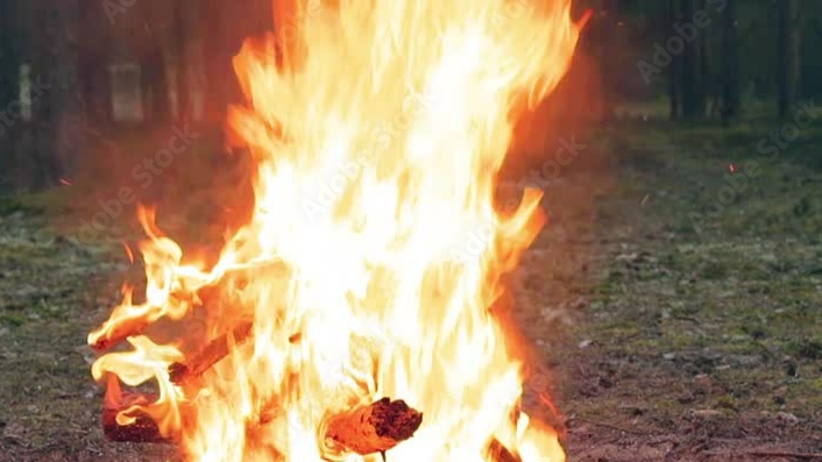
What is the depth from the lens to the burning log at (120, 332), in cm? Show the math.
Edges: (92, 349), (146, 320)
Physical size across the line of sight ≈ 25.7 cm
Size in pixels = √((146 - 92)² + (349 - 320)²) = 61 px
Focal length ≈ 1480 px
Distance = focal length × physical size / size in pixels = 1480 × 25.7 / 61 = 623.5 cm
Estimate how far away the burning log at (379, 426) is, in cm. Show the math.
Edges: (328, 446), (421, 413)
Physical size across the line of sight ≈ 39.0 cm
Size in pixels = √((421 - 328)² + (446 - 413)²) = 99 px
Distance = focal length × physical size / size in pixels = 1480 × 39.0 / 99 = 583.0 cm
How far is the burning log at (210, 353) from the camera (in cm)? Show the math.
Edges: (169, 379), (250, 330)
Physical size across the line of sight ≈ 39.7 cm
Size in pixels = √((250 - 169)² + (379 - 330)²) = 95 px
Distance = focal length × physical size / size in pixels = 1480 × 39.7 / 95 = 618.5 cm
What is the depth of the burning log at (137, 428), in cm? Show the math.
Edges: (102, 430), (171, 438)
Physical size across the line of sight ≈ 29.7 cm
Size in pixels = √((171 - 102)² + (438 - 430)²) = 69 px
Distance = focal length × physical size / size in pixels = 1480 × 29.7 / 69 = 637.0 cm
